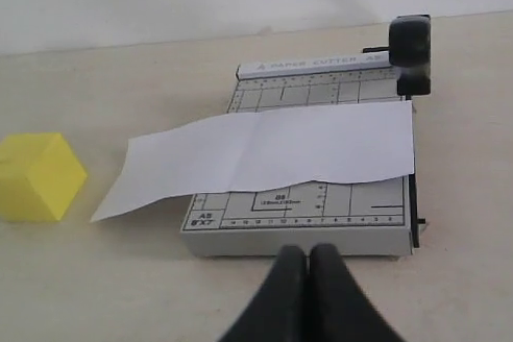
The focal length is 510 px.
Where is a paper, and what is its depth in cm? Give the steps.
Position in the image: (330, 144)
Endpoints: (121, 173), (412, 131)
Size in pixels = sqrt((412 - 121)^2 + (173 - 131)^2) = 294 px
True size: about 27.1 cm
Depth = focal length * true size / size in pixels = 510 * 27.1 / 294 = 47.0 cm
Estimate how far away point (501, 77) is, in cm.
53.2
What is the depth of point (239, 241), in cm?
40.1
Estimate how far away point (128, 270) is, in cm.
43.3
